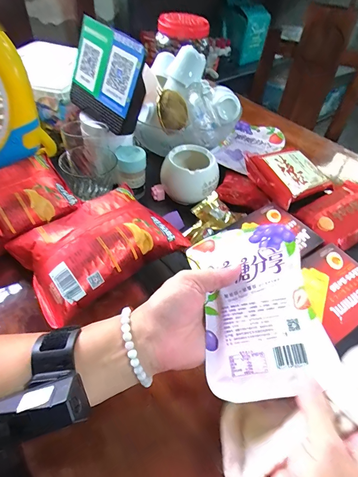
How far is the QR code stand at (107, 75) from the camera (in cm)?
45.2
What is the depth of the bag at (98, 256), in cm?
37.4
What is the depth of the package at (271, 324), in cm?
29.8
